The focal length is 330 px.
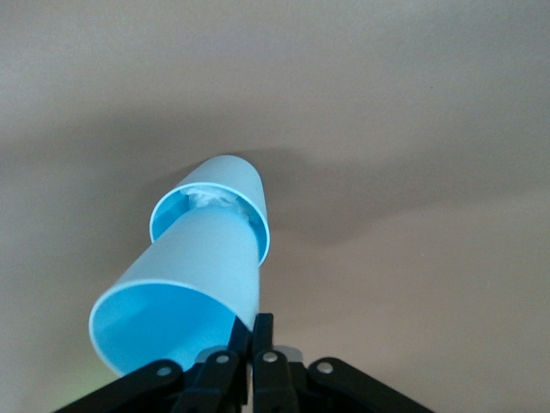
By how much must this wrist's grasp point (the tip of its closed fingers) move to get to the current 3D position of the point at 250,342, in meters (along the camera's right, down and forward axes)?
(0.000, -0.006, -0.031)

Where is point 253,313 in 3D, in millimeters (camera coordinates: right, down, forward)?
(-11, 48, 152)

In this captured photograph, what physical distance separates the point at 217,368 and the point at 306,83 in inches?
7.81

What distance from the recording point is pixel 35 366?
0.37 m

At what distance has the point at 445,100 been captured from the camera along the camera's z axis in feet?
0.80

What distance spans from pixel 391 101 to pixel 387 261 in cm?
14.6

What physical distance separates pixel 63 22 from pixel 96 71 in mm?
34

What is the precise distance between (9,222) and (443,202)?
0.38 metres

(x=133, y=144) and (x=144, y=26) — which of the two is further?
(x=133, y=144)

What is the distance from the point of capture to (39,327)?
0.35 metres

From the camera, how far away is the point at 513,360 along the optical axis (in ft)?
1.21

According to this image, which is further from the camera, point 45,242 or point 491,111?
point 45,242

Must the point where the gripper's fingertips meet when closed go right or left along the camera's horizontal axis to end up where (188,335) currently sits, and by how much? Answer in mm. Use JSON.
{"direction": "left", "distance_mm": 37}

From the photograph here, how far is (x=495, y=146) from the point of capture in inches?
10.21

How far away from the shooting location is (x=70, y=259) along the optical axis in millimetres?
307

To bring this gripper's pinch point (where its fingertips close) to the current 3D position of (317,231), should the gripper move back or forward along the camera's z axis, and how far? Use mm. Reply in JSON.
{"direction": "forward", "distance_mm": 135}

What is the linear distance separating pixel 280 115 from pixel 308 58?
0.04m

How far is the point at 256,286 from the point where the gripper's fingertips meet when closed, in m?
0.02

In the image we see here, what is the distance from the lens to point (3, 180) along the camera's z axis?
0.894 ft

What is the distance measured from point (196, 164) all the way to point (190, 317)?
0.407ft

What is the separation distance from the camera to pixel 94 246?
0.30 meters

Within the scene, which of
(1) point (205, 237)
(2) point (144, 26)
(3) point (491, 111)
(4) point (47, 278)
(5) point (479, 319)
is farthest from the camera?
(5) point (479, 319)

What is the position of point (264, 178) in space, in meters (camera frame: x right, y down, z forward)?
(-0.010, -0.024, 0.270)

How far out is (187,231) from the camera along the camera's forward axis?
16.8 centimetres

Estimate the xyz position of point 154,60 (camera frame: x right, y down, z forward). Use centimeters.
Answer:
(-8.6, -10.3, 23.1)

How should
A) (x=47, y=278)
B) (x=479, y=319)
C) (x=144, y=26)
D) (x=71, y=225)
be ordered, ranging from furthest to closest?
(x=479, y=319)
(x=47, y=278)
(x=71, y=225)
(x=144, y=26)

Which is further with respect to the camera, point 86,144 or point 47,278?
point 47,278
